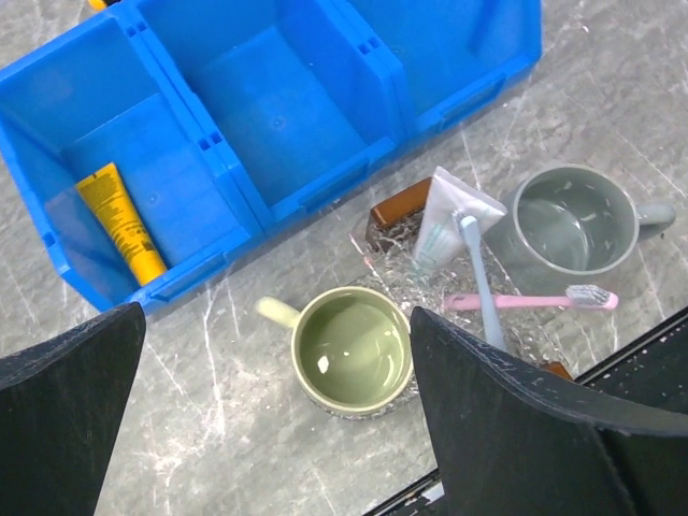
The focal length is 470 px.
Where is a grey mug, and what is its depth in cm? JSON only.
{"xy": [572, 228], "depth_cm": 42.7}
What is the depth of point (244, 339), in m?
0.438
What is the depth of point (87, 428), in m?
0.109
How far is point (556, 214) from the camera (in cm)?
43.0
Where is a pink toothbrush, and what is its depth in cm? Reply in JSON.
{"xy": [585, 296], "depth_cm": 24.8}
